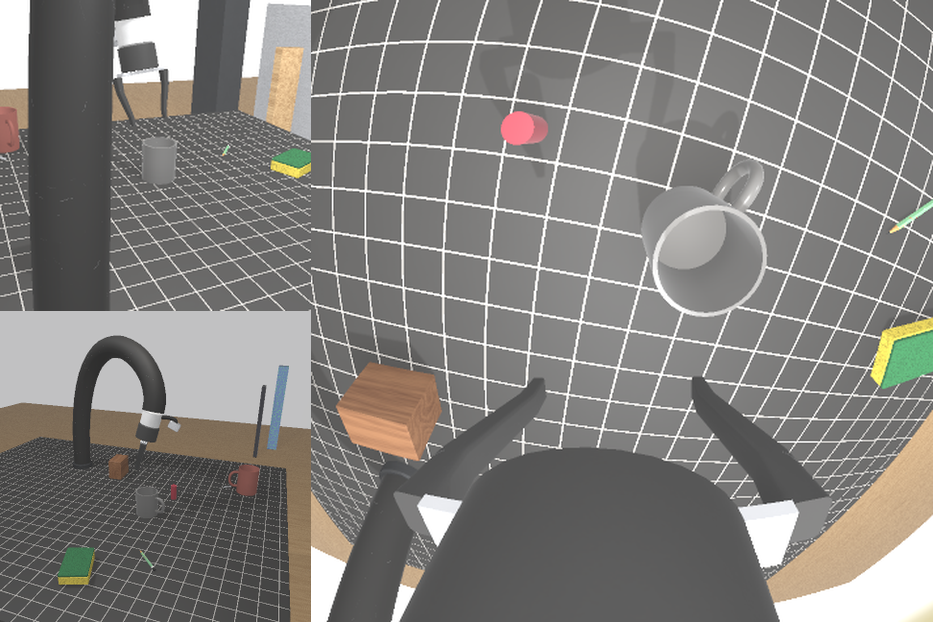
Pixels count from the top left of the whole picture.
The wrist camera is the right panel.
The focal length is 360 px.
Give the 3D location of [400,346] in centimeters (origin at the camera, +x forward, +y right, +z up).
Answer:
(33.0, -23.8, -3.7)

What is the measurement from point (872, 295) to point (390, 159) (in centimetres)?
49.5

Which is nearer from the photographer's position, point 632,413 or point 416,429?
point 416,429

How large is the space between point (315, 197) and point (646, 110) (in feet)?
1.073

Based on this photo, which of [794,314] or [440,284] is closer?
[440,284]

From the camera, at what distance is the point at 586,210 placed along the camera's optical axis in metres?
0.276

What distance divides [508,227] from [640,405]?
22.6 cm

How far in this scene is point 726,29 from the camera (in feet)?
0.679

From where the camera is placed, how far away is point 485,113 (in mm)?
235

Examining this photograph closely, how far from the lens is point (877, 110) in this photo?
9.06 inches

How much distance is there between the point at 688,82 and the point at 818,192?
0.488 ft

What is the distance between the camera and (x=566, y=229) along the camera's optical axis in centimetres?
28.3

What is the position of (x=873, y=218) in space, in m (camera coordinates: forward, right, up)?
(0.281, 0.247, 0.093)

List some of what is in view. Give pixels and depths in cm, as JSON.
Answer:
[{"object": "sponge", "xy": [909, 351], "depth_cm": 32.6}, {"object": "cylinder", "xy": [524, 129], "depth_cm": 19.8}, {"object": "pencil", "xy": [916, 213], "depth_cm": 27.0}, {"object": "block", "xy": [391, 410], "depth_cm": 28.7}, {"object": "mug", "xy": [707, 244], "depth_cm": 28.8}]

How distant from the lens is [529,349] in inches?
13.21

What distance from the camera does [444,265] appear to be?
29.2 cm

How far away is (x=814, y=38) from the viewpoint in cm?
20.4
